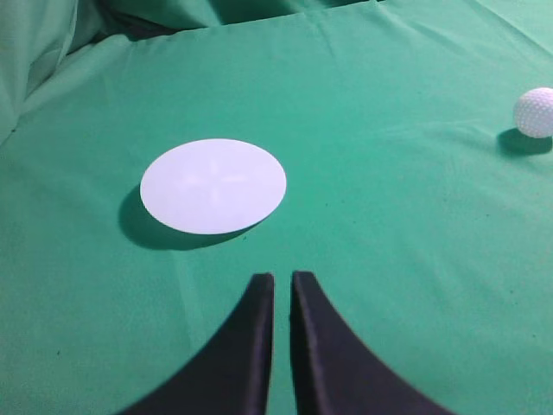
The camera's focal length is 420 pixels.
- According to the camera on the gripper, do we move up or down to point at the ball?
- up
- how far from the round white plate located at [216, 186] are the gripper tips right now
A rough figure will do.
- about 23 centimeters
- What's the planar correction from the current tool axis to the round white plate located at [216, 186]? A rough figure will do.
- left 5 centimeters / down 5 centimeters
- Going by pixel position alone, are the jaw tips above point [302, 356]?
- yes
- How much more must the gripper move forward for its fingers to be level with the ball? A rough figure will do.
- about 23 centimeters
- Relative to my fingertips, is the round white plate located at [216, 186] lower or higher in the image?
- higher
